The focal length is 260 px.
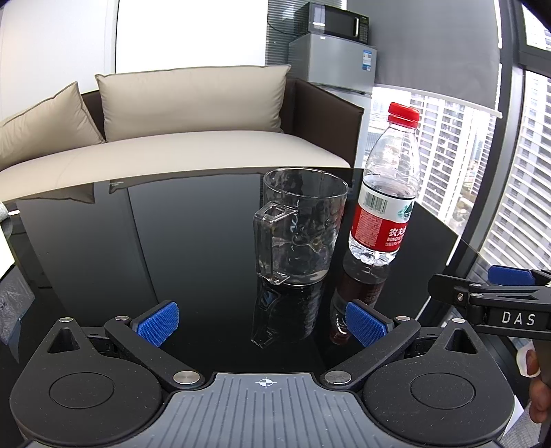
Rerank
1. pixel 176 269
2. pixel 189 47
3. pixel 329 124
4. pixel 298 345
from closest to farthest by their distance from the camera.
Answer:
pixel 298 345
pixel 176 269
pixel 329 124
pixel 189 47

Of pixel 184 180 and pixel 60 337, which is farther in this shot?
pixel 184 180

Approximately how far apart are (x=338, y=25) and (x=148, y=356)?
6.255 ft

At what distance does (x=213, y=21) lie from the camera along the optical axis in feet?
3.580

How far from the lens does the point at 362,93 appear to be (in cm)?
140.7

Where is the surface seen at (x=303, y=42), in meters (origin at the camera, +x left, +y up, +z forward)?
(-0.250, 1.271, 1.290)

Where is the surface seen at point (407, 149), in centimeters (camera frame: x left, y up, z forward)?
(-14.7, 9.2, 22.4)

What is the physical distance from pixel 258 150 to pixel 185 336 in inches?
29.97

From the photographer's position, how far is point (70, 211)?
39.6cm

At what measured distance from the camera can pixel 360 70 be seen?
1.300m

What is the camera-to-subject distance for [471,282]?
121 millimetres

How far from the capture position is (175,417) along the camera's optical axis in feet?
0.148

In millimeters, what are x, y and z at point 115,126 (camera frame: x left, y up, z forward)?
(749, 571, 1053)

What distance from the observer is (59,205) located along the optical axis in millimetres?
419

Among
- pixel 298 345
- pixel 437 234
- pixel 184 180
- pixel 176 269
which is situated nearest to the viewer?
pixel 298 345

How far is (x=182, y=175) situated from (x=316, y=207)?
42.8 centimetres

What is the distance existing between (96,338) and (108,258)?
25.7cm

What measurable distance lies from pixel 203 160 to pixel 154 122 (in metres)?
0.589

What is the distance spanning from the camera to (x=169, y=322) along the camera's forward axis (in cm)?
12.2

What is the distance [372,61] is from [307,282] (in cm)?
167.7

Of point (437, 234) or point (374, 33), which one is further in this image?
point (374, 33)

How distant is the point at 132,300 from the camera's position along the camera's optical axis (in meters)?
0.239

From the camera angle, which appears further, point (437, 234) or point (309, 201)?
point (437, 234)
